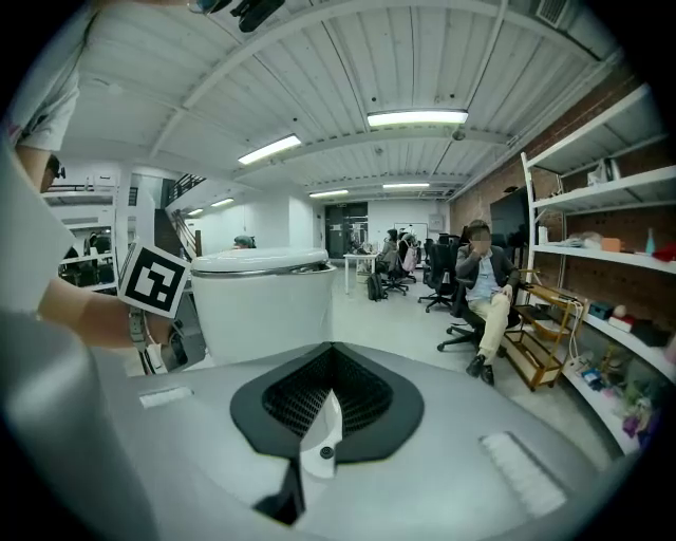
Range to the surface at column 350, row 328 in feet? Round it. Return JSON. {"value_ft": 6}
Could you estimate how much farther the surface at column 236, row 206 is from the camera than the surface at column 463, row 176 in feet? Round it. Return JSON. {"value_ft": 5}
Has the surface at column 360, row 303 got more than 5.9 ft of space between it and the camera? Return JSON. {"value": true}
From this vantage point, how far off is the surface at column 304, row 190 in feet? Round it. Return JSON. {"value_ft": 15}
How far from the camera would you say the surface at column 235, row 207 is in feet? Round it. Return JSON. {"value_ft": 15}
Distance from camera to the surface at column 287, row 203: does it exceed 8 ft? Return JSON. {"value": true}
